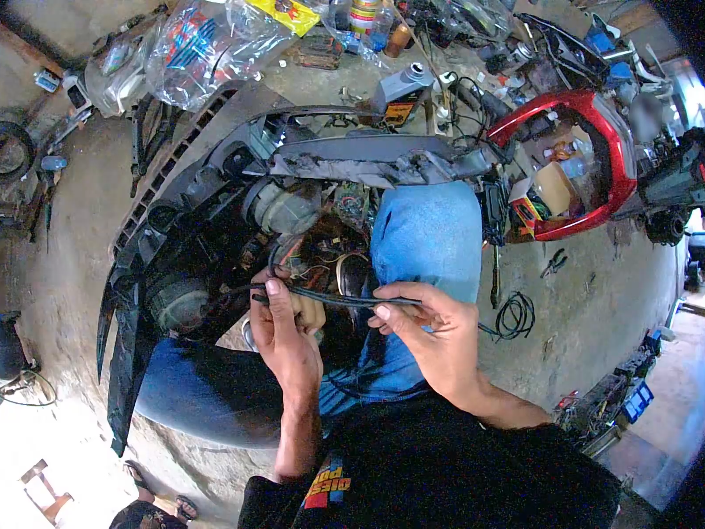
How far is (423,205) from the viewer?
240 millimetres

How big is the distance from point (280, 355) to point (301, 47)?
0.731 meters

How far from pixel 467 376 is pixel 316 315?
0.573 ft

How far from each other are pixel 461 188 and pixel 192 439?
1.054 m

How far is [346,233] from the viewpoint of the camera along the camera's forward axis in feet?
2.113

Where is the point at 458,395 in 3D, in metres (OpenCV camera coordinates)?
(0.114, 0.136, 0.246)

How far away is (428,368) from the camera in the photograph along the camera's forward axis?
0.797ft

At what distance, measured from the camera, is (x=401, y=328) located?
255mm

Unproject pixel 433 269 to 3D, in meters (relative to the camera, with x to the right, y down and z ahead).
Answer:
(0.082, 0.004, 0.265)

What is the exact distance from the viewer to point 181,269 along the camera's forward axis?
0.217m

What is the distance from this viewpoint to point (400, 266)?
0.936ft

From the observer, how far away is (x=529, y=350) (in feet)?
2.496

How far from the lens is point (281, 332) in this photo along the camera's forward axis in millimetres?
247

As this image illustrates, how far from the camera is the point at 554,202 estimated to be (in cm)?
64.1

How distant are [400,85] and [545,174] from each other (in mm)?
513

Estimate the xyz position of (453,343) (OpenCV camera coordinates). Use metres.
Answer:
(0.096, 0.074, 0.234)

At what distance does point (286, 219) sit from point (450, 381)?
0.728ft
